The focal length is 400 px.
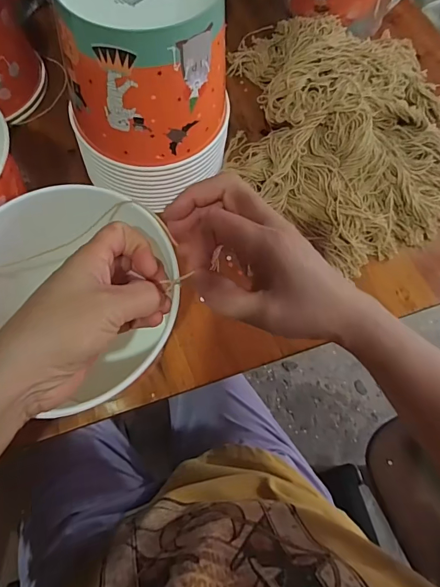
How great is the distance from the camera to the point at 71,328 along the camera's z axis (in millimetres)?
208

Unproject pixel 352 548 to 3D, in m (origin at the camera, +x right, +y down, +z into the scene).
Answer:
(0.095, 0.183, 0.328)

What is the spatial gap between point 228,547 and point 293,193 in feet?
1.074

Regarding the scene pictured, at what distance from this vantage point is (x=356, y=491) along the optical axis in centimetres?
62.3

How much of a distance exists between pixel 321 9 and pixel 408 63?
13.8 centimetres

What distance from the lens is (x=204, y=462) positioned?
53.2 centimetres

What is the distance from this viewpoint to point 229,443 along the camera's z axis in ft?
1.815

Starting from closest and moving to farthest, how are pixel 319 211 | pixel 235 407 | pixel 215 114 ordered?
pixel 215 114, pixel 319 211, pixel 235 407

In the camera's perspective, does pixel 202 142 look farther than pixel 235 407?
No

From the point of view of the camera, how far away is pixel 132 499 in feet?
1.670

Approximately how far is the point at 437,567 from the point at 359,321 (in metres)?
0.524

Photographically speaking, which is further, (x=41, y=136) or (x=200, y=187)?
(x=41, y=136)

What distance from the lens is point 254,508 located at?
380 millimetres

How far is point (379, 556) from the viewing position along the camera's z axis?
314 millimetres

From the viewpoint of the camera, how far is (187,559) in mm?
309

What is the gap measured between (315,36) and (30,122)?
1.226 feet

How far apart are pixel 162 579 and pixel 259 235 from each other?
244mm

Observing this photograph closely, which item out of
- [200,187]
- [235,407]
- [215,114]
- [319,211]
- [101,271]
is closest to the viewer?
[101,271]

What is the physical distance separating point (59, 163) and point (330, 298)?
37.2 centimetres

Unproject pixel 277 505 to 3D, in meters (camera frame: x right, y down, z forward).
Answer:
(0.049, 0.184, 0.390)

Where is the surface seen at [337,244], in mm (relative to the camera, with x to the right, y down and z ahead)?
(120, -56, 427)

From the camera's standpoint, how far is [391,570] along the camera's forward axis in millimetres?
299

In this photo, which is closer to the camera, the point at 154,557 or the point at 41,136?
the point at 154,557
